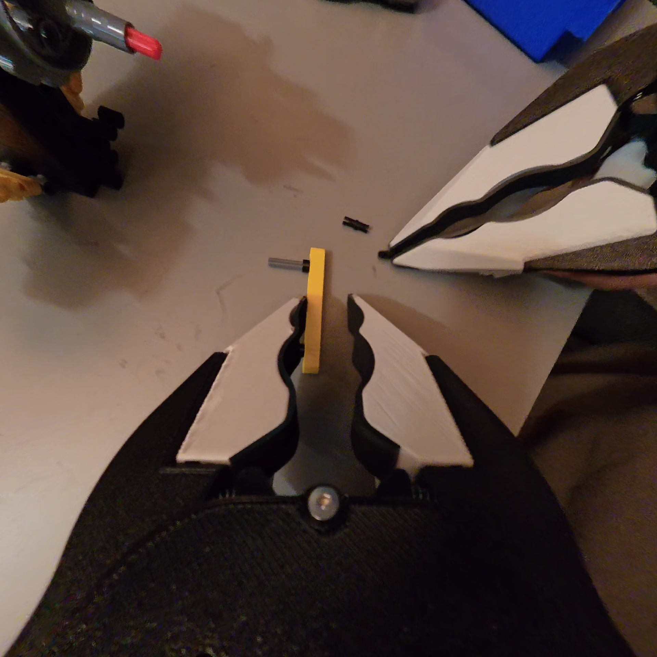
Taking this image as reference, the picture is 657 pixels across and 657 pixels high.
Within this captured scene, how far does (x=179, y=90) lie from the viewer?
0.561ft

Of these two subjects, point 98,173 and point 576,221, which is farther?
point 98,173

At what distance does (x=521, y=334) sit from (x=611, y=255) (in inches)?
2.98

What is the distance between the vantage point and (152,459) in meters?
0.063

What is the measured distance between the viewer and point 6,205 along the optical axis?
0.139 m

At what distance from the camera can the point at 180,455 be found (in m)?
0.064

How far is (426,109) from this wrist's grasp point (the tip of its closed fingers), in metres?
0.172

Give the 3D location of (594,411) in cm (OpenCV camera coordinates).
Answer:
(15.0, 4.7, 15.5)

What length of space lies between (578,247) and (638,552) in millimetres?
126

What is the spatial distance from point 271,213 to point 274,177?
0.025 m

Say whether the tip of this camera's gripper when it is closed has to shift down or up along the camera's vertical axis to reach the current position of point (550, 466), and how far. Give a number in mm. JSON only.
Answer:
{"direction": "down", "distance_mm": 88}

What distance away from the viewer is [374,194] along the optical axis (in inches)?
7.08

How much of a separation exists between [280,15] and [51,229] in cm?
21.3

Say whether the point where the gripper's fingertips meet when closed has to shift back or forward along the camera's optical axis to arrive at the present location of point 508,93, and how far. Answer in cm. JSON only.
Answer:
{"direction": "forward", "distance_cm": 7.0}

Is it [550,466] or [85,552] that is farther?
[550,466]

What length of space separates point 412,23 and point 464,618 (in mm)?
343

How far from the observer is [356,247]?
0.169 m

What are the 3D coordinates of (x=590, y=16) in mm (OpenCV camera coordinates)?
(188, -223, 198)

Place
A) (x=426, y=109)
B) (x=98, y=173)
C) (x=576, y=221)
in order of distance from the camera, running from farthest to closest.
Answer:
(x=426, y=109), (x=98, y=173), (x=576, y=221)

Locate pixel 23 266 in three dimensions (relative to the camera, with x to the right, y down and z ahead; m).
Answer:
(-0.149, -0.030, 0.134)

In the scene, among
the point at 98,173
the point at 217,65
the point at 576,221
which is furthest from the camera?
the point at 217,65

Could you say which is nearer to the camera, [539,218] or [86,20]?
[86,20]

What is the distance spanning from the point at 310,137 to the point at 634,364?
25.9cm

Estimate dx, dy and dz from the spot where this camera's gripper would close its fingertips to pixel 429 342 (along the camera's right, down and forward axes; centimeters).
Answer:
(6.0, 2.3, 1.1)

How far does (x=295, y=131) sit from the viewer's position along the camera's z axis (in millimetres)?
180

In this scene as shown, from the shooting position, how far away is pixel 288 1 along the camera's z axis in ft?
0.667

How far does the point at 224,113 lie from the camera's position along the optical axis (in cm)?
17.4
